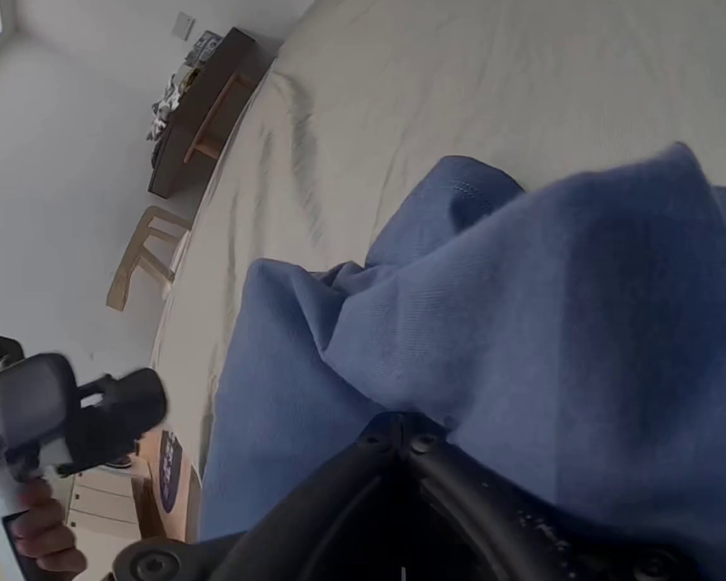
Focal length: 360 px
Need to know the nearer one: the point at (380, 102) or the point at (133, 332).

The point at (380, 102) sits closer.

depth from camera for the point at (410, 81)

That's 22.6 centimetres.

Can you tell how far the point at (203, 287) is from the camera?

Looks like 53.2 centimetres.

Which of these two is further from the camera: the point at (167, 68), the point at (483, 55)?

Probably the point at (167, 68).

How far is the point at (483, 55) to the point at (167, 68)?

225.5 centimetres or so.

How much distance lies between the point at (410, 81) and the point at (151, 461), point to point?

Roughly 443.8 centimetres in a straight line.

